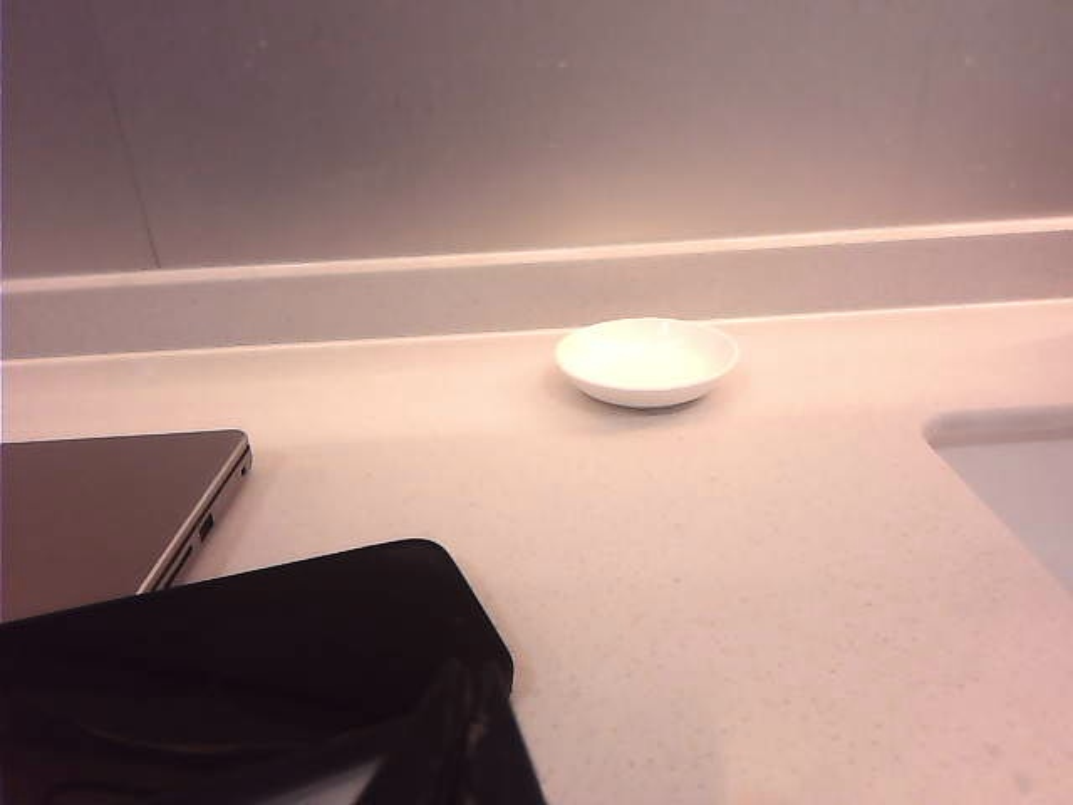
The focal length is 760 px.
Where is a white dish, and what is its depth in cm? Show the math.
Location: (627, 361)
Edge pixels: (557, 363), (735, 363)
Size in pixels = 735 - 557 = 178 px
Actual size ~ 9.8 cm
Depth = focal length * actual size / size in pixels = 760 * 9.8 / 178 = 41.8 cm
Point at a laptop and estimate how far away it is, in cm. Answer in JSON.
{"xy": [106, 519], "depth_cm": 30.3}
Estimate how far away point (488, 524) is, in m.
0.322
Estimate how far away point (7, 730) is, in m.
0.213
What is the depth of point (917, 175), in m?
0.503
